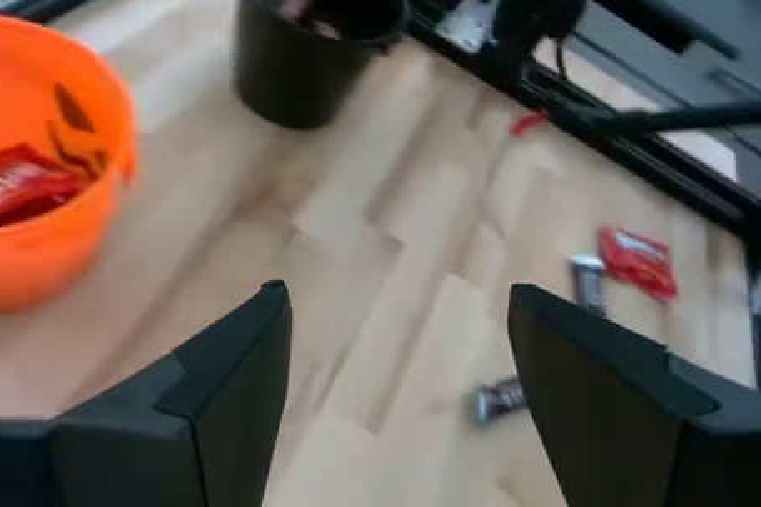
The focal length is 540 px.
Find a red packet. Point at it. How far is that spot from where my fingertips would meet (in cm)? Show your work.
Where the fingertips would meet: pixel (403, 306), depth ≈ 11.0 cm
Red packet: pixel (636, 257), depth ≈ 54.0 cm
Forward = object depth − fingertip depth = 54.0 − 11.0 = 43.0 cm
Right of the fingertips ≈ 27.4 cm
Down from the fingertips ≈ 2.7 cm
Distance = √(forward² + right² + down²) = √(43.0² + 27.4² + 2.7²) = 51.1 cm
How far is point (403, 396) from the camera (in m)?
0.381
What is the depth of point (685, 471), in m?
0.058
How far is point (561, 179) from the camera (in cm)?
58.7
